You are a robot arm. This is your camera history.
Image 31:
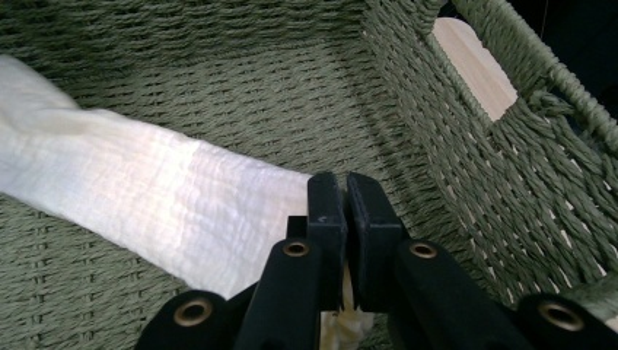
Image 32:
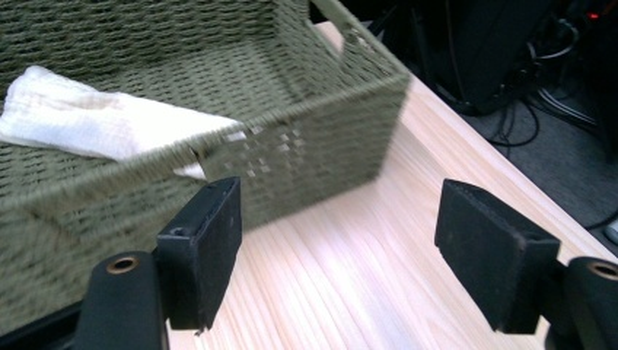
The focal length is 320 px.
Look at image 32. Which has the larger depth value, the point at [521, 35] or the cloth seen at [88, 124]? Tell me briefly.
The point at [521, 35].
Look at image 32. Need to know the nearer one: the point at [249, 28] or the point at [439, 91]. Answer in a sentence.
It's the point at [249, 28].
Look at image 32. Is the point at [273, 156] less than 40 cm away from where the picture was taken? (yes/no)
Yes
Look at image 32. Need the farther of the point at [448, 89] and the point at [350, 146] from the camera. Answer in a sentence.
The point at [448, 89] is deeper.
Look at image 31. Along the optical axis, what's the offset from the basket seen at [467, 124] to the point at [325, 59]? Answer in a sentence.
The point at [325, 59] is 9.4 cm farther back.
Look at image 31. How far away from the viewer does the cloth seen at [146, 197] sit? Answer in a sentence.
It's 18.2 cm away.
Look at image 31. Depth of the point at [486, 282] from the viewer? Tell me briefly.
Somewhere near 20.0 cm.
